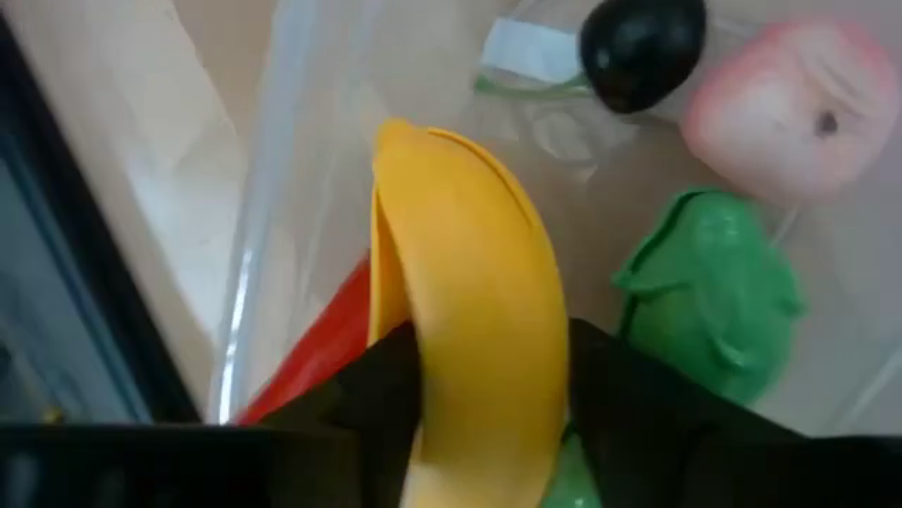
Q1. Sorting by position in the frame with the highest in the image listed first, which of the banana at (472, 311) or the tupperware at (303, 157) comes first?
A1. the tupperware

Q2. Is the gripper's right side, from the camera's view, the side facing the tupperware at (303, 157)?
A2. no

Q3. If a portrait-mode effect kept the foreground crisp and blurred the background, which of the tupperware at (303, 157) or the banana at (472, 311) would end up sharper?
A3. the banana

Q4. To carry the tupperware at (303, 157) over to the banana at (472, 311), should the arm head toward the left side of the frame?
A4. no

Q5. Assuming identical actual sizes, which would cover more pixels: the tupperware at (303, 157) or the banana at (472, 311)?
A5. the banana

